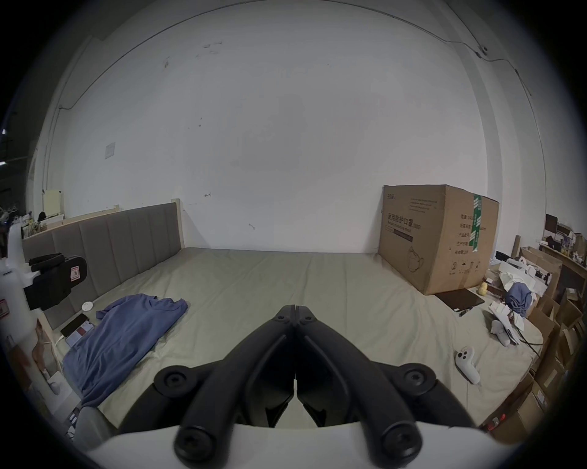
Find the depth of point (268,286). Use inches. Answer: Estimated at 28.7 inches.
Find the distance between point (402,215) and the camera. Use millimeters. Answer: Roughly 884 millimeters.
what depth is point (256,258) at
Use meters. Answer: Close to 1.066 meters.
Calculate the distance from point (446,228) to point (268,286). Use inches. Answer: approx 32.2 inches
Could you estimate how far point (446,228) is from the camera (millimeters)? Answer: Close to 545 millimeters.
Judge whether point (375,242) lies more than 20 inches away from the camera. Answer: yes
